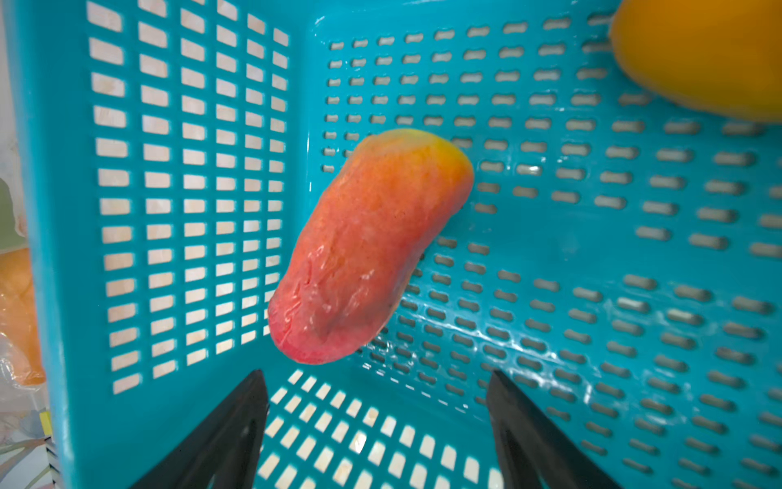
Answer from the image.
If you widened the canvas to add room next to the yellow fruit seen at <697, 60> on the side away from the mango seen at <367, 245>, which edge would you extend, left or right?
Right
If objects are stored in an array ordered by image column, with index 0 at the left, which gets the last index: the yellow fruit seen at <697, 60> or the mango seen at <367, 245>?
The yellow fruit
